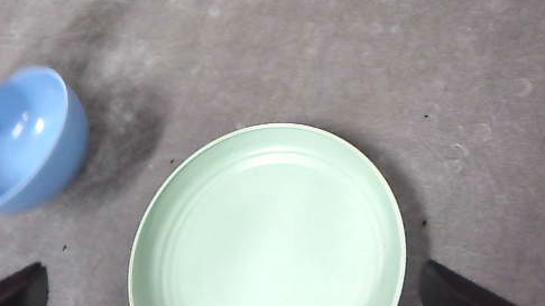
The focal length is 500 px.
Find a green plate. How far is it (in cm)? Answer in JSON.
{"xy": [266, 265], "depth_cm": 35.7}
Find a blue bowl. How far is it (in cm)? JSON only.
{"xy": [18, 140], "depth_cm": 48.7}
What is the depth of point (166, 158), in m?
0.45
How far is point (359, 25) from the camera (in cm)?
42.8
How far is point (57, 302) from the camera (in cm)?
42.3
